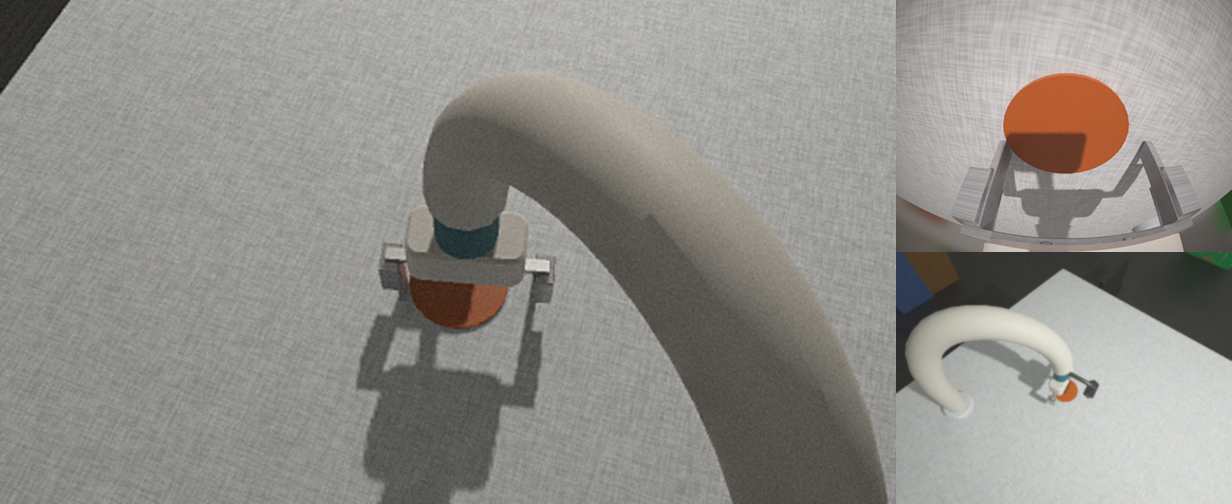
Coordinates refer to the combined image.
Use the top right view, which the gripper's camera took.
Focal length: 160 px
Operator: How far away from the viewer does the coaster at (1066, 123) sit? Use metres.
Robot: About 0.099 metres
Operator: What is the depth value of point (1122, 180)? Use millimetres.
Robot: About 150 millimetres
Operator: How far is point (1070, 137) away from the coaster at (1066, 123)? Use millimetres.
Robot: About 12 millimetres
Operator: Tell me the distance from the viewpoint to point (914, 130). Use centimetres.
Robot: About 10.9 centimetres
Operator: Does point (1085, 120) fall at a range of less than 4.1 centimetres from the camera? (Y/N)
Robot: N
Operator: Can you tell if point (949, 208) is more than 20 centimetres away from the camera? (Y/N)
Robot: Y
